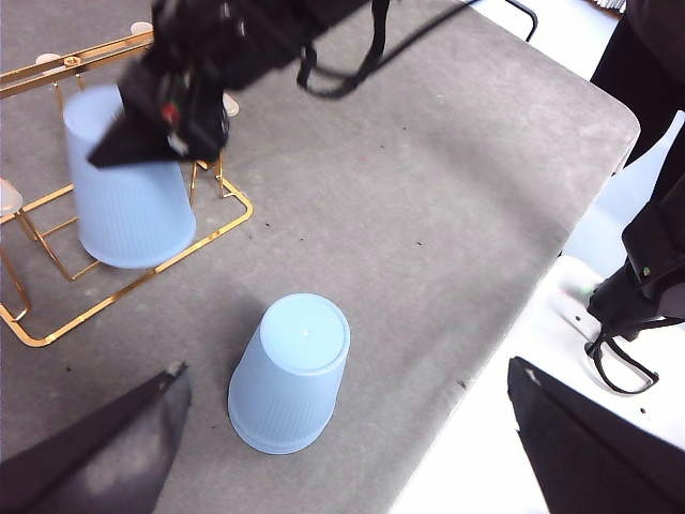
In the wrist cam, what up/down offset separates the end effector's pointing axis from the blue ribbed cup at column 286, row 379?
Down: 10 centimetres
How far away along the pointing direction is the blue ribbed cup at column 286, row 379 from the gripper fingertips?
14 centimetres
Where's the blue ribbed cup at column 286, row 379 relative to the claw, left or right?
Left
